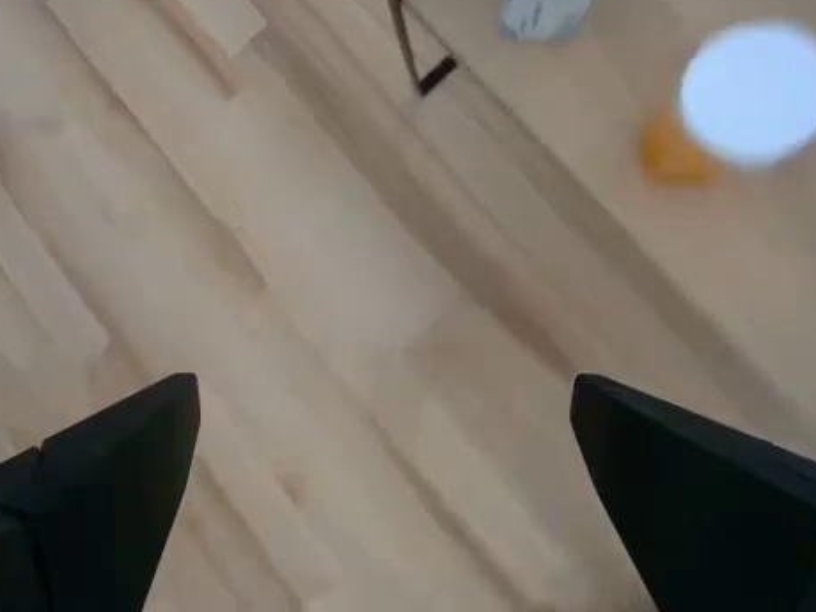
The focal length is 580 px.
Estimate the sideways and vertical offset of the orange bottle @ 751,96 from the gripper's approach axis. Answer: 12.8 cm to the right, 5.2 cm up
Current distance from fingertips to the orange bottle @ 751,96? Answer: 17.5 cm
